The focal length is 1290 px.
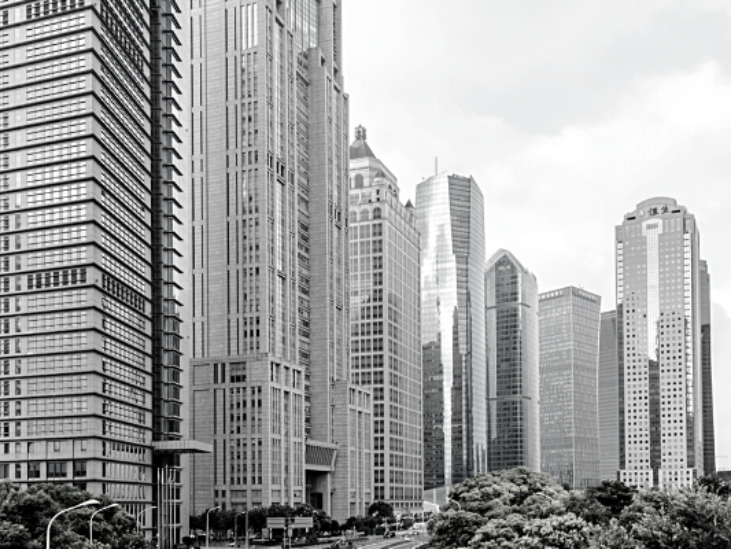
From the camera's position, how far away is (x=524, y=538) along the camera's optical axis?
7000cm

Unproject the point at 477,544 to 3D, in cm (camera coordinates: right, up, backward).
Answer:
(644, -1534, -7329)

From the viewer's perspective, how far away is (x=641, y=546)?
60413 millimetres

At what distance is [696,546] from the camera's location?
59.4 m

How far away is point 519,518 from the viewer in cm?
7295

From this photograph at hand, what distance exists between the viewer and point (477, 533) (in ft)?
239

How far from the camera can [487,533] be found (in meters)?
73.2

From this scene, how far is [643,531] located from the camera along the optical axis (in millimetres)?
60247

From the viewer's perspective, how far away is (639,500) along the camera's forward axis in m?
75.6

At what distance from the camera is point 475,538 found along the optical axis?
7305cm
